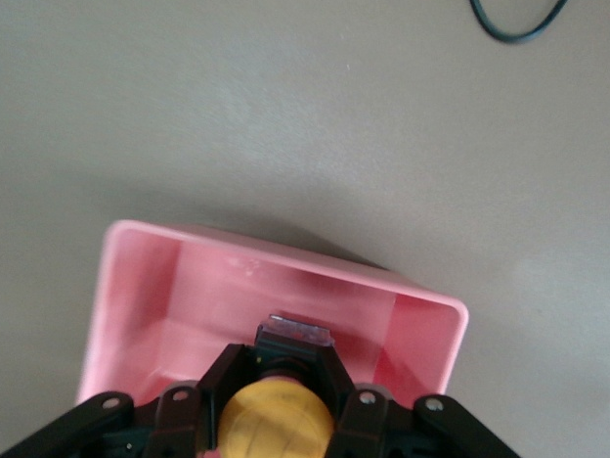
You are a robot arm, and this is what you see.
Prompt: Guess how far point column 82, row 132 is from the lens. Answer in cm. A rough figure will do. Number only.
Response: 21

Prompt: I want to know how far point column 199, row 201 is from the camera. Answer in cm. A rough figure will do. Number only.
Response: 21

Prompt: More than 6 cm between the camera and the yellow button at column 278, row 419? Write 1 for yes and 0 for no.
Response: 1

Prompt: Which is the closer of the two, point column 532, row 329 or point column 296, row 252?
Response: point column 296, row 252

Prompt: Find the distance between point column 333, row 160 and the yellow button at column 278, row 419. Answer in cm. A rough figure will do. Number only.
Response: 14

